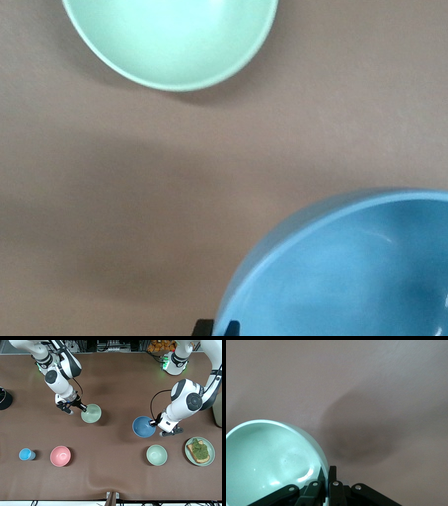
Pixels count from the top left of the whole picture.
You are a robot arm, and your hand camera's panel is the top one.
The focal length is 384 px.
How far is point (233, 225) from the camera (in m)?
0.339
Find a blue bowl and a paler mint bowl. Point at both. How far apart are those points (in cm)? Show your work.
Blue bowl: pixel (395, 305), depth ≈ 18.4 cm
Paler mint bowl: pixel (168, 19), depth ≈ 27.9 cm
Gap across the image ≈ 22.6 cm
Depth gap = 27.9 - 18.4 = 9.5 cm
Total distance = sqrt(gap across the image^2 + depth gap^2) = sqrt(22.6^2 + 9.5^2) = 24.5 cm
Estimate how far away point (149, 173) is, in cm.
31.5
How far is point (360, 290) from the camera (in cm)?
18.5
